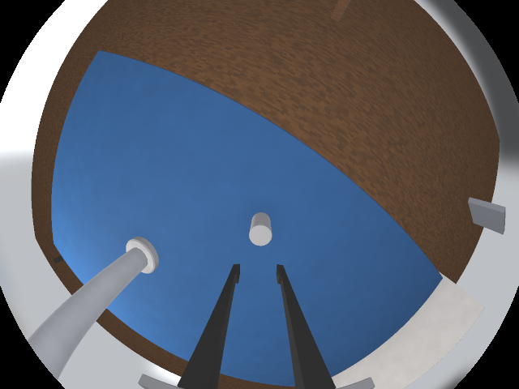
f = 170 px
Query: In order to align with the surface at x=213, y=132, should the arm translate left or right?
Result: left
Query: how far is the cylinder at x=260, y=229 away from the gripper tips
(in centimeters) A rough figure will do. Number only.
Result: 10
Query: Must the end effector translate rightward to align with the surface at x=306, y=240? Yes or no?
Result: Yes
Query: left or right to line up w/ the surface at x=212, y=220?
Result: left
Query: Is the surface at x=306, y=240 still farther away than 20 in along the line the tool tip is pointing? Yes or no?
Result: No
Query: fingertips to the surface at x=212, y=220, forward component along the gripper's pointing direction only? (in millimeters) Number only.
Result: 172
